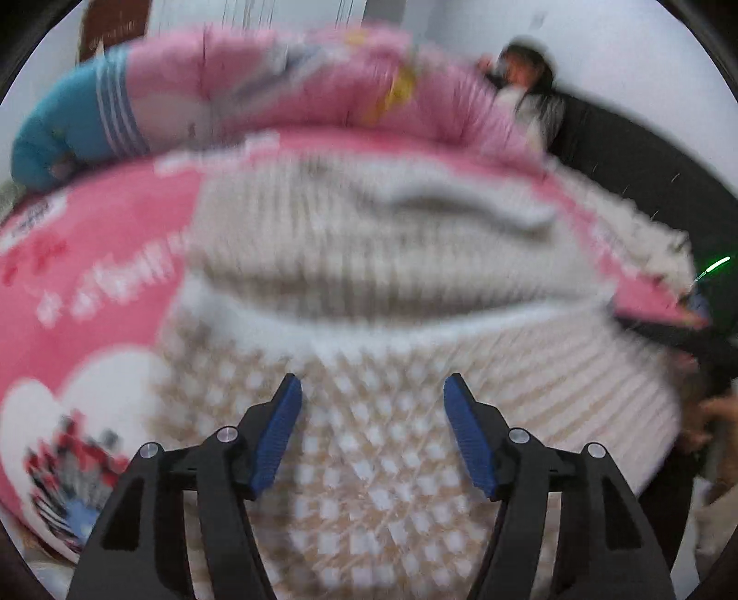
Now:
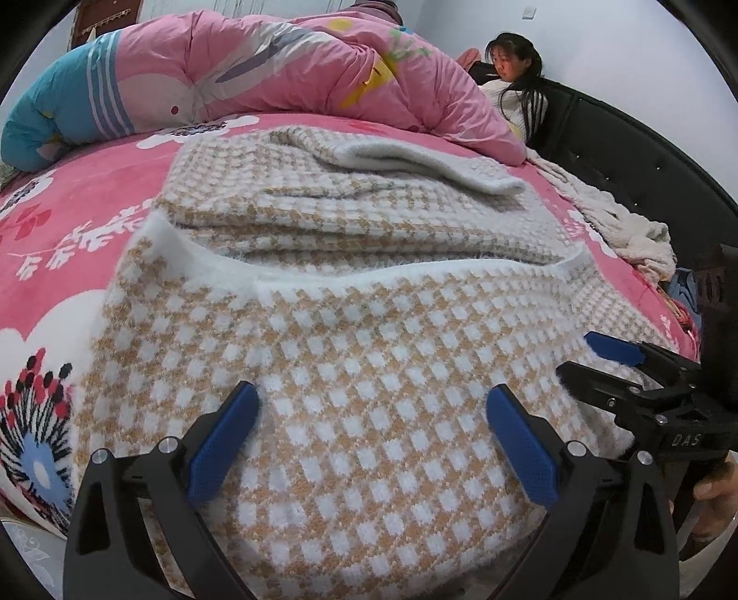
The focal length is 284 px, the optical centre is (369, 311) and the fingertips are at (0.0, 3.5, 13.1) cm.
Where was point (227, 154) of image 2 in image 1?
[259, 195]
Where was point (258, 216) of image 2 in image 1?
[307, 275]
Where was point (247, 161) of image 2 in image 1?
[283, 205]
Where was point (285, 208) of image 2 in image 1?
[334, 269]
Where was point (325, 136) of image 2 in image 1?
[359, 177]
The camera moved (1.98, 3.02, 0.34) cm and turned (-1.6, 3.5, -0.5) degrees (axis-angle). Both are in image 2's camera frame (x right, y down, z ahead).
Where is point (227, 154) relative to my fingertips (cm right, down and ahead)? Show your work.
In image 1: (259, 195)
Lens distortion: too large to triangulate
Estimated depth ≈ 18.6 cm
Right of the camera ≈ -11.7 cm
Down from the camera ≈ -12.9 cm
Offset = (right, down, depth) − fingertips = (-11.7, -12.9, 18.6) − (0.0, 3.5, 13.1) = (-11.7, -16.4, 5.5) cm
Would closing now pinch that exact spot? no
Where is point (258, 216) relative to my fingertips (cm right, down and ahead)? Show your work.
In image 1: (307, 275)
Lens distortion: too large to triangulate
Estimated depth ≈ 14.9 cm
Right of the camera ≈ -6.4 cm
Down from the camera ≈ -5.5 cm
Offset = (right, down, depth) − fingertips = (-6.4, -5.5, 14.9) − (0.0, 3.5, 13.1) = (-6.4, -9.0, 1.8) cm
Would closing now pinch that exact spot? no
